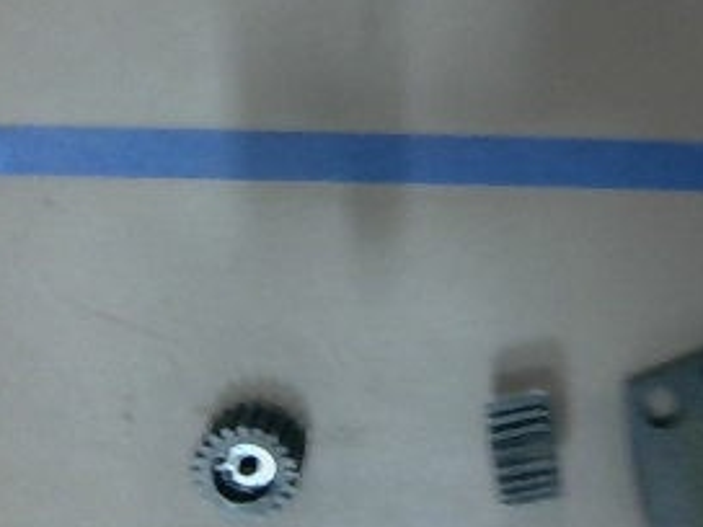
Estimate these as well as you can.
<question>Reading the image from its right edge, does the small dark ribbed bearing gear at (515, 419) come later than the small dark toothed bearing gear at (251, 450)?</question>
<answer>No.</answer>
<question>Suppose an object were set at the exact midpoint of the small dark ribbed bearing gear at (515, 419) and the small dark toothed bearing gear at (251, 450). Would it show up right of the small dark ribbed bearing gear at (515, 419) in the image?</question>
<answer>No.</answer>
